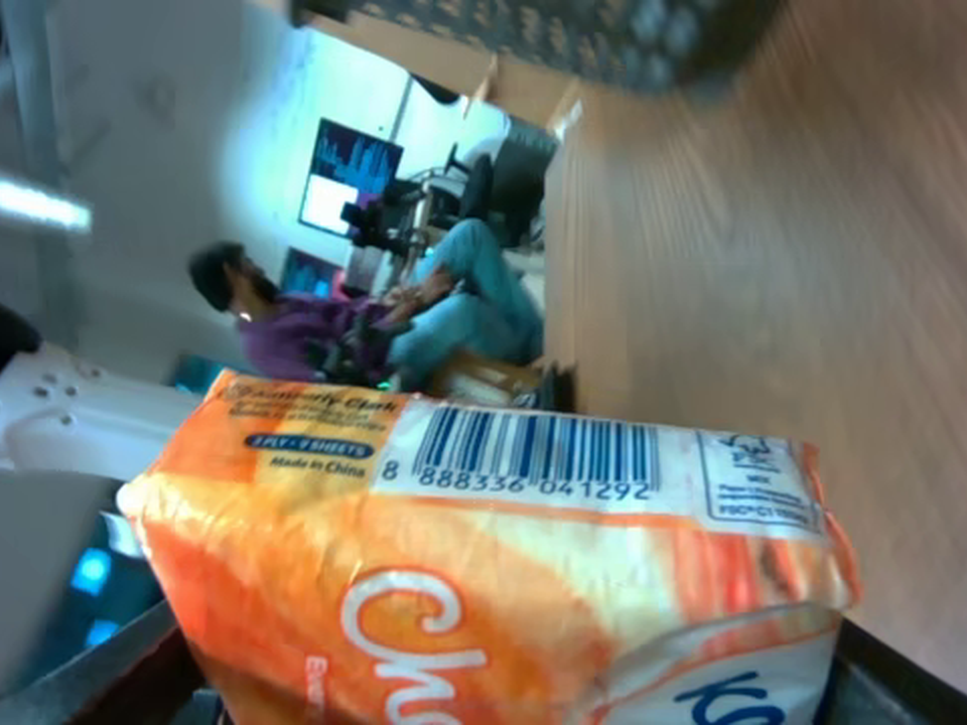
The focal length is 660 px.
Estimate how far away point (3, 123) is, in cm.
340.9
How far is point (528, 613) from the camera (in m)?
0.060
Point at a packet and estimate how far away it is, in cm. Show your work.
Location: (438, 562)
Endpoints: (139, 537), (839, 620)
Apparent size = √((839 − 139)² + (620 − 537)²) = 705 px
Actual size ≈ 6.9 cm
Depth = focal length × actual size ÷ apparent size = 660 × 6.9 ÷ 705 = 6.5 cm
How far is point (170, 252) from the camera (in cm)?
410.0
